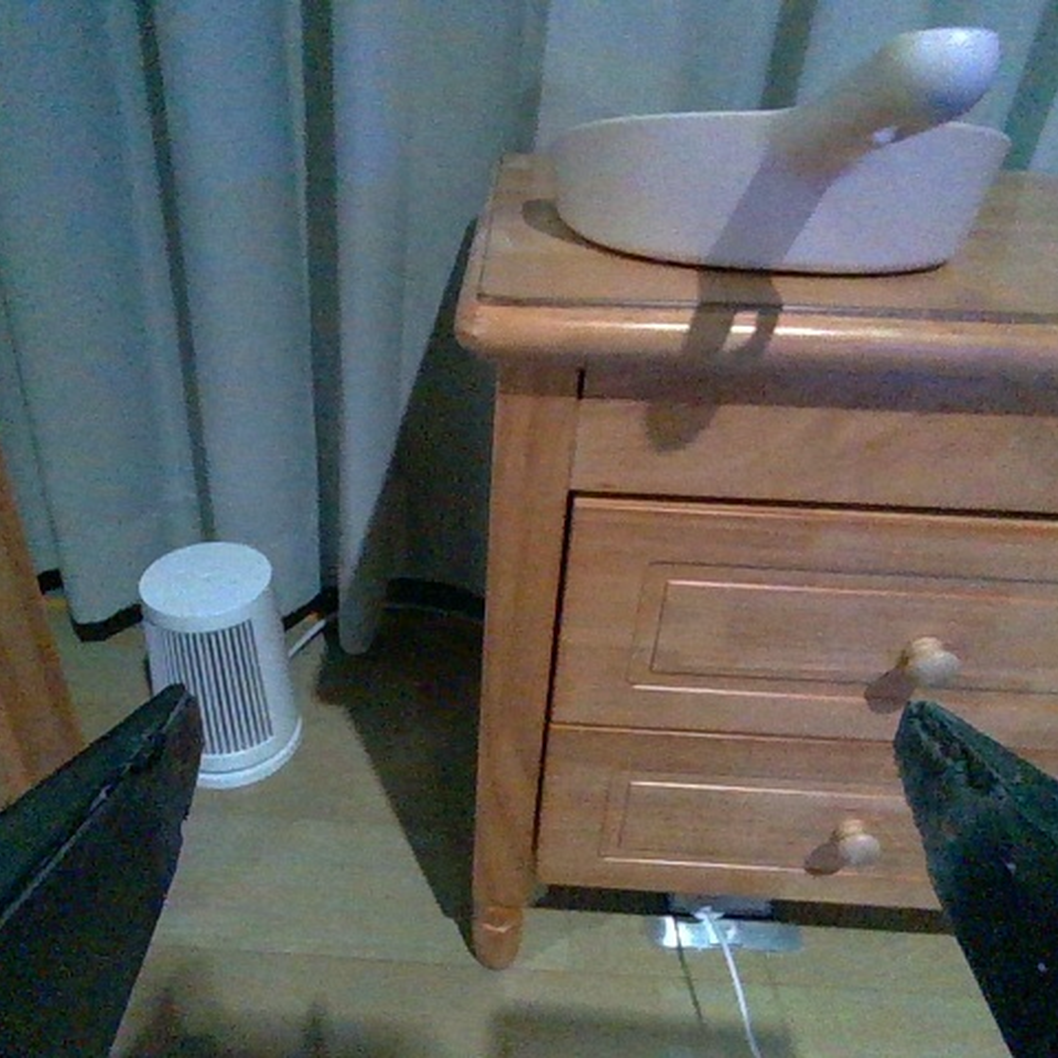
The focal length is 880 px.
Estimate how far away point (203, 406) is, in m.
0.803
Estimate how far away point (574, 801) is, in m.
0.527
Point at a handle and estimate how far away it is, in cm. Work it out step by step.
Location: (926, 660)
Endpoints: (909, 644), (947, 681)
Size in pixels = √((947 - 909)² + (681 - 644)²) = 53 px
Physical size ≈ 2.7 cm
Distance from the camera = focal length · physical size / size in pixels = 880 · 2.7 / 53 = 44.8 cm
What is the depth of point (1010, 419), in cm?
38.1
